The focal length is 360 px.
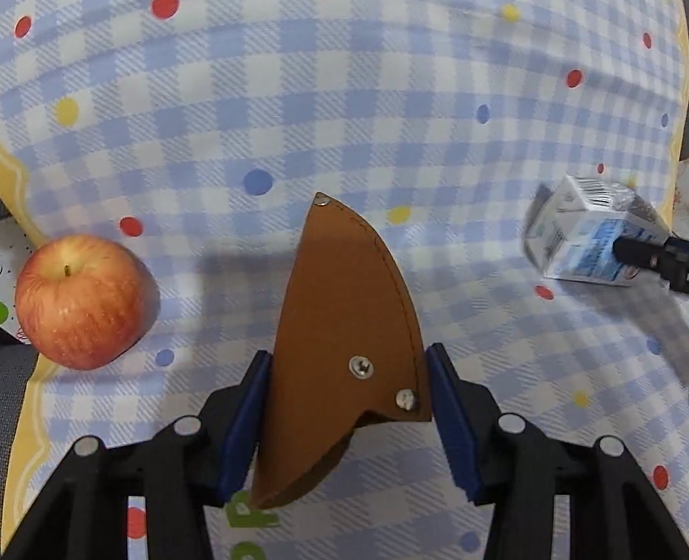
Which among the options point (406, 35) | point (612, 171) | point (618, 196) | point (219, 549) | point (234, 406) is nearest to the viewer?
point (234, 406)

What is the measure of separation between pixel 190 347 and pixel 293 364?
4.16 inches

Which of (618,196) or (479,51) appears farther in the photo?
(618,196)

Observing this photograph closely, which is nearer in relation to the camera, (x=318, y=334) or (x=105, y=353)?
(x=318, y=334)

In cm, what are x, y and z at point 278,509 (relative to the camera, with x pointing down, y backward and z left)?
(9.1, -11.9, 2.6)

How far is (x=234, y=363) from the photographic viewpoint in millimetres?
176

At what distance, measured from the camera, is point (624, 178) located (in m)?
0.241

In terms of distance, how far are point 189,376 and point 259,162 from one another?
11.4 cm

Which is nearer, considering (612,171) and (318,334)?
(318,334)

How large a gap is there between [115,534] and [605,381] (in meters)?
0.226

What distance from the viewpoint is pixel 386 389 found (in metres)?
0.103

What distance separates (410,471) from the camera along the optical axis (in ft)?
0.426

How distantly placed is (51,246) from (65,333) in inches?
2.11

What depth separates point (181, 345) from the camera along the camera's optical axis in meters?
0.186

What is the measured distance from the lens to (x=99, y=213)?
0.162m

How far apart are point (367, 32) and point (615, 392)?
23.0 centimetres

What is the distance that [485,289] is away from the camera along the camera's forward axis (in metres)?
0.217

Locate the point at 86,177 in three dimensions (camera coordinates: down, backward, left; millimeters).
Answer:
(-53, -145, 135)

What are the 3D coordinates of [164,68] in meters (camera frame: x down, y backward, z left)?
(-0.091, -0.121, 0.079)

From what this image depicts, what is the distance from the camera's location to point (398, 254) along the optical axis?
228 millimetres

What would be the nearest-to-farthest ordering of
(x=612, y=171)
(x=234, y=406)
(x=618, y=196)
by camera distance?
(x=234, y=406), (x=618, y=196), (x=612, y=171)

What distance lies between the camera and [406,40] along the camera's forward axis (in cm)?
14.0

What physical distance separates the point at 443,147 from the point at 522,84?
71 mm
